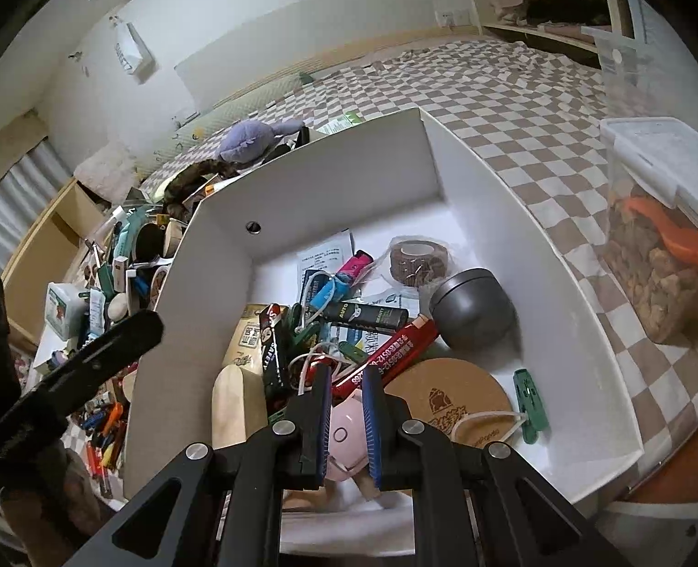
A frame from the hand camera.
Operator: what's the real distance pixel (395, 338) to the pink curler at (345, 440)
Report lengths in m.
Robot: 0.074 m
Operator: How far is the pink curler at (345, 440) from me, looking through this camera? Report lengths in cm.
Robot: 14.2 cm
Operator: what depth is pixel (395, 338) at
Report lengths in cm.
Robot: 18.3 cm
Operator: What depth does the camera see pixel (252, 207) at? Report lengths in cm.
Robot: 30.2 cm
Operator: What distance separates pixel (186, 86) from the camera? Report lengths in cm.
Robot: 88.8 cm
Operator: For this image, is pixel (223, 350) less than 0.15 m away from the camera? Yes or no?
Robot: no
